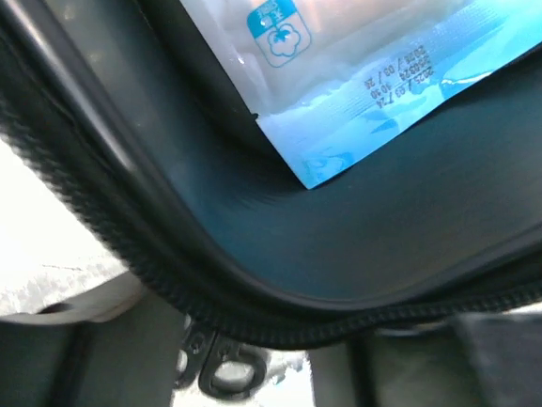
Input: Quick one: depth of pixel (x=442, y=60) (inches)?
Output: roughly 4.3 in
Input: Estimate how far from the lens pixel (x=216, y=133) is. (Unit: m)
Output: roughly 0.113 m
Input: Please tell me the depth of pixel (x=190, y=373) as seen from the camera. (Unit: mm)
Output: roughly 179 mm
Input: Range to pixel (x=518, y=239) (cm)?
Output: roughly 6.8 cm
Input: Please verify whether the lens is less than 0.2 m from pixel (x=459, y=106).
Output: yes
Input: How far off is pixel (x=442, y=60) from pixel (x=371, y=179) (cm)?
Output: roughly 4.2 cm
